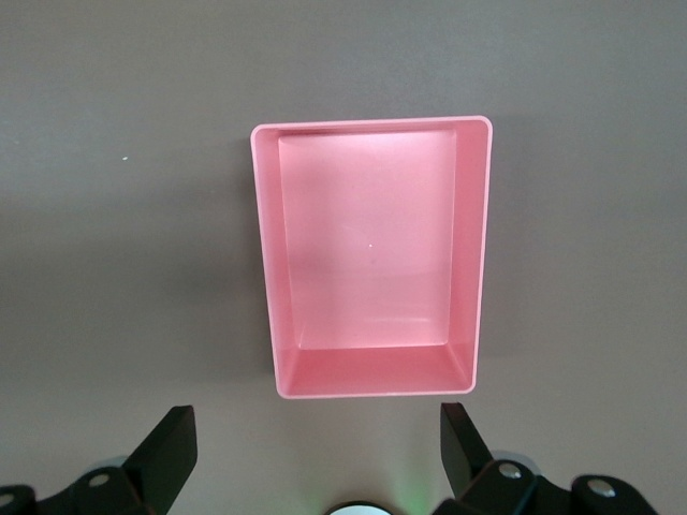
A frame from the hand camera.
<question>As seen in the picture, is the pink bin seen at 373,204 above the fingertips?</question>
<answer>yes</answer>
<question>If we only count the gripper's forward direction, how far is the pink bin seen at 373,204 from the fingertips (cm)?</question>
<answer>about 38.0 cm</answer>
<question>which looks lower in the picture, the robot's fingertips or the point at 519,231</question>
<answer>the robot's fingertips</answer>
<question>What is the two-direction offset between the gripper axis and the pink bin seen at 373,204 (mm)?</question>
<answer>right: 49 mm, up: 86 mm</answer>
